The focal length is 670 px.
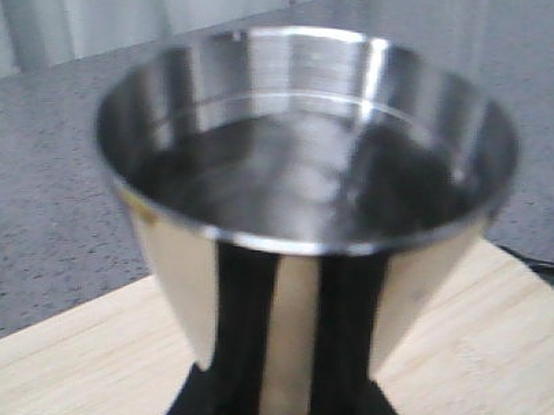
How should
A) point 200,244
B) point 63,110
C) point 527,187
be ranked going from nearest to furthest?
point 200,244 < point 527,187 < point 63,110

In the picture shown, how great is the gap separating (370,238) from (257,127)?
0.082ft

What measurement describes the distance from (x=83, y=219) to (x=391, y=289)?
346mm

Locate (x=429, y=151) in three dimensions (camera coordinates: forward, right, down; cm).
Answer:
(10.2, 2.3, -0.9)

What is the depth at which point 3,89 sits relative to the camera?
542 mm

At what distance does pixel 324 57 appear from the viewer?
0.10m

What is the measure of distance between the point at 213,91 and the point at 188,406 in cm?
4.6

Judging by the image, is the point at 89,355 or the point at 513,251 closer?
the point at 89,355

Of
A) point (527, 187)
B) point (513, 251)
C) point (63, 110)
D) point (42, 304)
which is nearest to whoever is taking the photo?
point (42, 304)

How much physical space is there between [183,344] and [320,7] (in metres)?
0.51

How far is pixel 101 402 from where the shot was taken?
0.26 meters

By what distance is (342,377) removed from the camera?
0.08 m

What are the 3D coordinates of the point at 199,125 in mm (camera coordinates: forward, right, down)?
(103, -12, -12)

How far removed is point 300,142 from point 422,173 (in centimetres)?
2.0

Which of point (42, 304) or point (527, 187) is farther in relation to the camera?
point (527, 187)

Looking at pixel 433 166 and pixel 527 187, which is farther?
pixel 527 187

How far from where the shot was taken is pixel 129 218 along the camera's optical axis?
76mm

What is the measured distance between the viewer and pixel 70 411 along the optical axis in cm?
25.5

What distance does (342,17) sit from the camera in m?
0.68

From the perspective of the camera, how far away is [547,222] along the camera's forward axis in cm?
38.1

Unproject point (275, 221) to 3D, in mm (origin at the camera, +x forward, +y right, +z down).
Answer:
(104, 0, 2)

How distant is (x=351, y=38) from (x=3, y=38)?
516 millimetres

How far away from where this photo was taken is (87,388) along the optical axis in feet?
0.87
